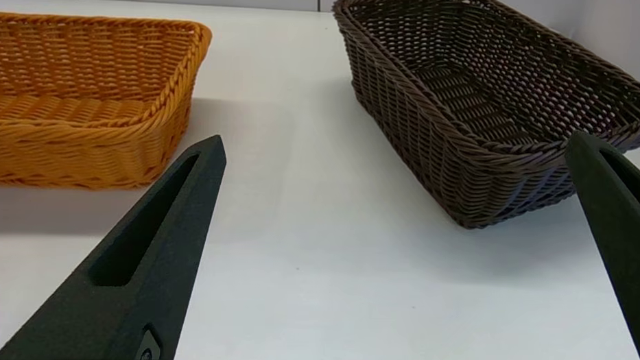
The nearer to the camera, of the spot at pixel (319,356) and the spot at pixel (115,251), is the spot at pixel (115,251).
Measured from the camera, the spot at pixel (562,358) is 273 mm away.
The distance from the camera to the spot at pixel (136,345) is 76 mm.
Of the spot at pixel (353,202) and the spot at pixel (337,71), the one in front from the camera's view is the spot at pixel (353,202).
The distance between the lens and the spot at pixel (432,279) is 323 mm.
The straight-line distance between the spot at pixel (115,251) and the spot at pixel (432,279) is 271 mm.
